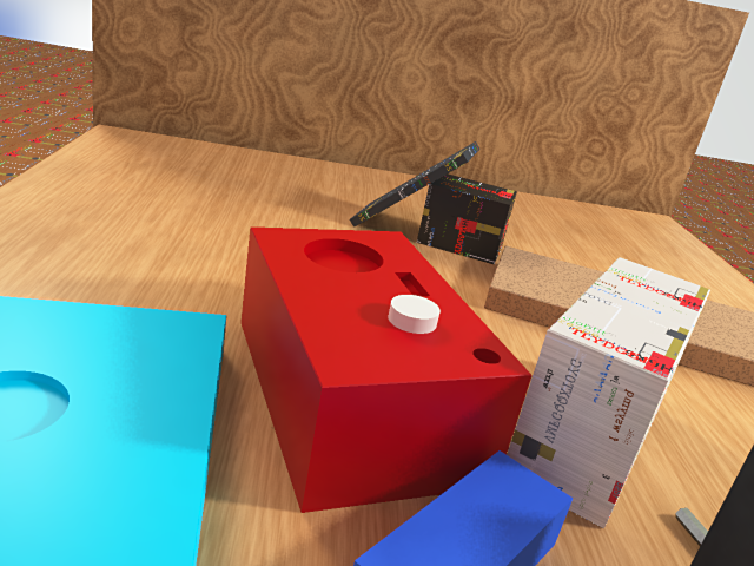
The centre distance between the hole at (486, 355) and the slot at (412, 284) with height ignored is 0.076 m.
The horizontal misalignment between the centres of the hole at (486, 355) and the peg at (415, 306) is 0.043 m.
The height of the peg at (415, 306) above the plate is 0.008 m.
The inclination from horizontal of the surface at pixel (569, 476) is 90 degrees.
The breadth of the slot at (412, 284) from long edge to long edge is 0.011 m.
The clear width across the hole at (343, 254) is 0.049 m.
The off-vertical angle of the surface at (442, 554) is 90 degrees.
